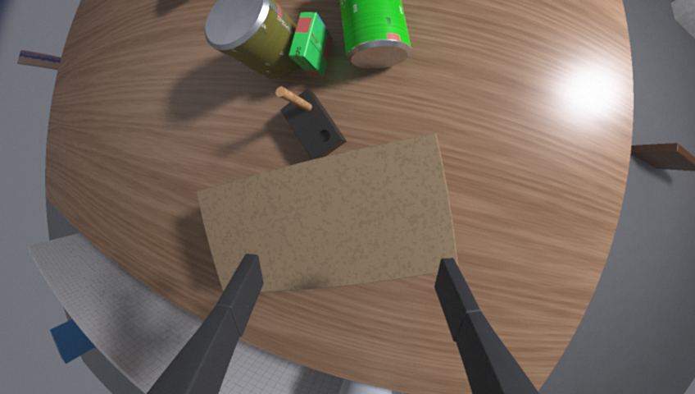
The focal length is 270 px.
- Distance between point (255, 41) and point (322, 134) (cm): 11.9
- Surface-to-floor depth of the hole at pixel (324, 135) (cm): 0.6
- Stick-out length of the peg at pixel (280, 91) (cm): 6.7
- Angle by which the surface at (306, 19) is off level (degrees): 0
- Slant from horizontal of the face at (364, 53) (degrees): 89
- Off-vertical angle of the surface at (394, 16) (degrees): 48
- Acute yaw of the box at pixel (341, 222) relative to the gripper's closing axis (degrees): 13
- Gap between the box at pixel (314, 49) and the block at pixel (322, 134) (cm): 2.3
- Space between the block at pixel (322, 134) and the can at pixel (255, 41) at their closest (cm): 4.0
